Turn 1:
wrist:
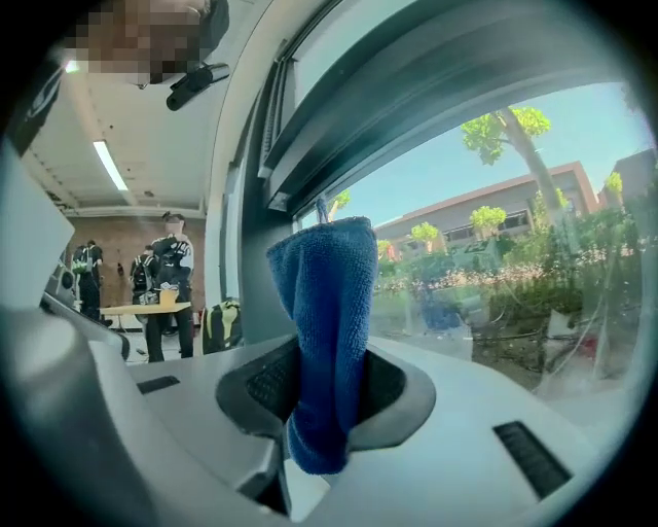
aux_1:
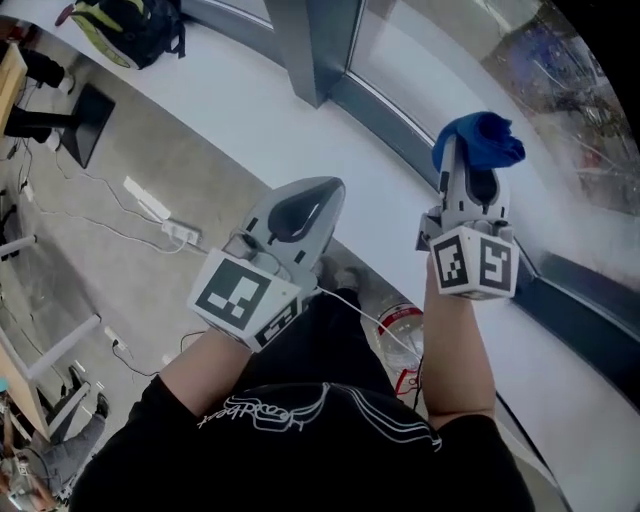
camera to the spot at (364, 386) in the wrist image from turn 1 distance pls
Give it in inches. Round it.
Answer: 3
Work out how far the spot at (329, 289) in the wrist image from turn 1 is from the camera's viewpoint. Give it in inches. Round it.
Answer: 3
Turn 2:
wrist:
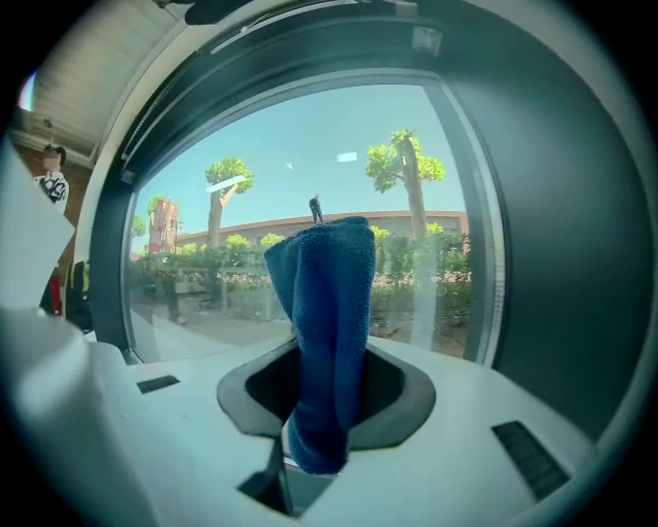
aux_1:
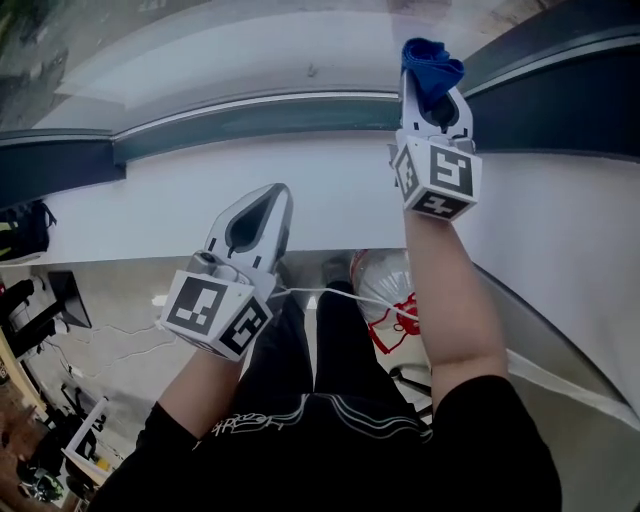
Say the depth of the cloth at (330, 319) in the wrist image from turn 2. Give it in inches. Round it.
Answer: 3
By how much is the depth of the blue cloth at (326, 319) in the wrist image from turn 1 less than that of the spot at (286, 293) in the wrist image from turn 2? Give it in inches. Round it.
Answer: 1
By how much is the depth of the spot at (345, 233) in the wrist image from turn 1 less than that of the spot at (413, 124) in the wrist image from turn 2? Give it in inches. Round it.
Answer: 3
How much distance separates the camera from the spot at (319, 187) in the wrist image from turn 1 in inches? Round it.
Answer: 11
